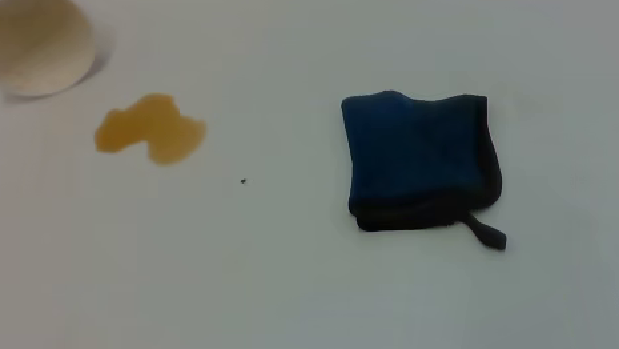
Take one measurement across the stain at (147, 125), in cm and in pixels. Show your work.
Real size ≈ 8.3 cm
Opposite edges: (105, 116), (203, 138)
Apparent size = √((203 − 105)² + (138 − 116)²) = 100 px
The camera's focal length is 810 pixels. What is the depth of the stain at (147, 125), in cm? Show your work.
Distance from the camera = focal length × real size / apparent size = 810 × 8.3 / 100 = 67.2 cm
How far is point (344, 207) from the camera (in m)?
0.580
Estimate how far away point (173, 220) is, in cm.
58.1
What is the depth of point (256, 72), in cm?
65.6
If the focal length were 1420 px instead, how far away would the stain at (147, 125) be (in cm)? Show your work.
Distance from the camera = focal length × real size / apparent size = 1420 × 8.3 / 100 = 117.9 cm
